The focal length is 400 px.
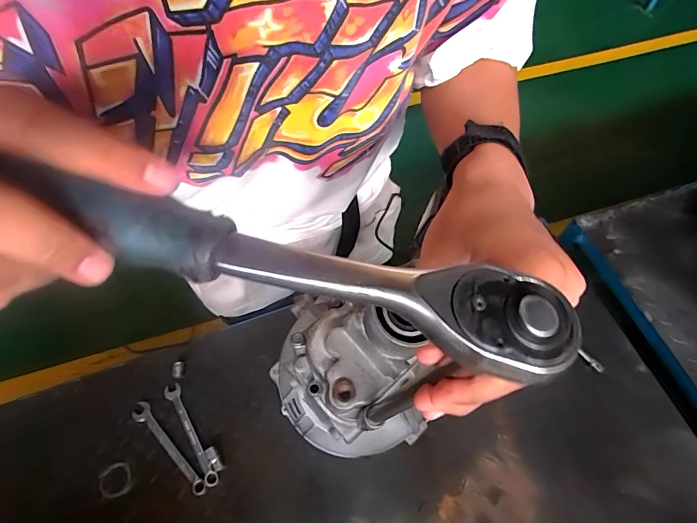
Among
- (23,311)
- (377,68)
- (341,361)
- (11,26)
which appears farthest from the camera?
(23,311)

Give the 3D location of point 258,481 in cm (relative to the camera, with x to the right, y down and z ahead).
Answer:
(-14.8, 36.1, 66.8)

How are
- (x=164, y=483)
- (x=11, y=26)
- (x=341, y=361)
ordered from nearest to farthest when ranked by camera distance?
(x=11, y=26) < (x=341, y=361) < (x=164, y=483)

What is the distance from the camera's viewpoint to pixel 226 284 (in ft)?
2.23

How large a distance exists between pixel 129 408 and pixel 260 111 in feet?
2.04

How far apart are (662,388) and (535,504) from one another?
30.6cm

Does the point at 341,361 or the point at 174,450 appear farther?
the point at 174,450

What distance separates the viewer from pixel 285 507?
65.1 centimetres

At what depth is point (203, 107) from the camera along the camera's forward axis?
30.0 centimetres

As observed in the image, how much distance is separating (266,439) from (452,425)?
32.2 centimetres

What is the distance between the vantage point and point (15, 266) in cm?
14.1

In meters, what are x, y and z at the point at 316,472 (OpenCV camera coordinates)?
(-0.053, 0.352, 0.677)

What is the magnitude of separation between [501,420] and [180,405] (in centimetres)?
55.6

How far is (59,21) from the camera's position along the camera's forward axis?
229mm

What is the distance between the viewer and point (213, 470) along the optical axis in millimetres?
666

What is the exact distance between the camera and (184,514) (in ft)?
2.12

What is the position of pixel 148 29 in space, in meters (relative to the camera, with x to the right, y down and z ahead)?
(-0.119, -0.138, 0.240)

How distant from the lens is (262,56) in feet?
0.91

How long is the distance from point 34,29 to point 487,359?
294mm

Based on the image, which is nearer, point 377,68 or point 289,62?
point 289,62

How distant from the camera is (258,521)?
2.097ft

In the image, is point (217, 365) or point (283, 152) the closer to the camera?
point (283, 152)

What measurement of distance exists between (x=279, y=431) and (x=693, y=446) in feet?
2.24
